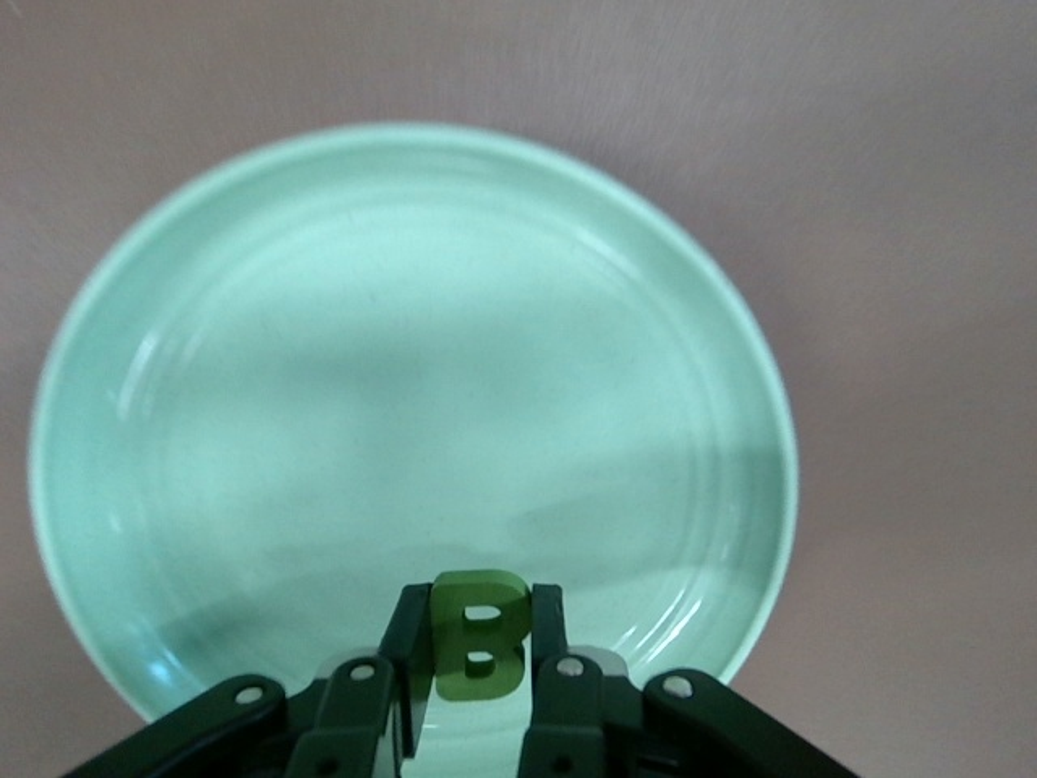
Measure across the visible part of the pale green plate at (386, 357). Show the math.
Physical size ≈ 19.1 cm
Edge pixels: (32, 437), (781, 386)
Size in the image = √((781 − 32)² + (437 − 386)²) = 751 px
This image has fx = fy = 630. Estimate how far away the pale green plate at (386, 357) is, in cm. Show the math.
Distance from the camera = focal length × physical size / size in the image = 630 × 19.1 / 751 = 16.0 cm
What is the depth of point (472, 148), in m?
0.150
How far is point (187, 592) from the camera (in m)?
0.188
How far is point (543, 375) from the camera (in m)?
0.177
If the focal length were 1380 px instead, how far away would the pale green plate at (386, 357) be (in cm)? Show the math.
Distance from the camera = focal length × physical size / size in the image = 1380 × 19.1 / 751 = 35.1 cm
